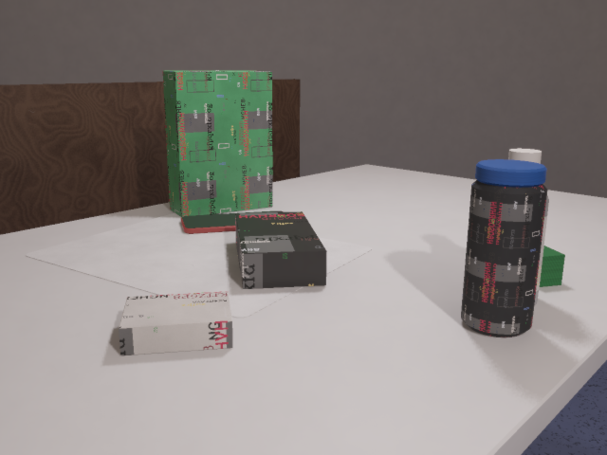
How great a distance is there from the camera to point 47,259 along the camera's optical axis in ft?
2.439

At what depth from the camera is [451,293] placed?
0.646 meters

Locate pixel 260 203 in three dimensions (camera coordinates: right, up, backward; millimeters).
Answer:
(-72, 40, -1008)

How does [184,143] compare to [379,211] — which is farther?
[379,211]

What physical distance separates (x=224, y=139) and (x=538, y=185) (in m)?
0.554

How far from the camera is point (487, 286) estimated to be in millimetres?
530

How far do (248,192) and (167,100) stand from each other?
0.630ft

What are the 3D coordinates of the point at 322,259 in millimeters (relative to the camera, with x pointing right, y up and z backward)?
(21, -34, -654)

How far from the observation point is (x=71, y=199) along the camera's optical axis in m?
1.163

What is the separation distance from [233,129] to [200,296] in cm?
44.8

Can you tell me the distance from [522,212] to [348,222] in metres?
0.439

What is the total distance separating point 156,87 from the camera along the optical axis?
1.258 metres

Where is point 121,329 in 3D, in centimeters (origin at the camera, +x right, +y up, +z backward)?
(-14.8, -8.3, -49.6)

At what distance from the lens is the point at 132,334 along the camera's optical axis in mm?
499

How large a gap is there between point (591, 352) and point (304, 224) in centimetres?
35.8

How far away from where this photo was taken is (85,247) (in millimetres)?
790

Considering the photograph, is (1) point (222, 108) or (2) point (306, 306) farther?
(1) point (222, 108)

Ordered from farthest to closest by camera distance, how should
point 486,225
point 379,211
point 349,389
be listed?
1. point 379,211
2. point 486,225
3. point 349,389

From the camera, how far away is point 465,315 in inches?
21.92

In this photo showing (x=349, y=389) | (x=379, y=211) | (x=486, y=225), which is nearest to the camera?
(x=349, y=389)

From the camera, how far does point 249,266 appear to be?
64.4 centimetres

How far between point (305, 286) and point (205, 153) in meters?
0.364
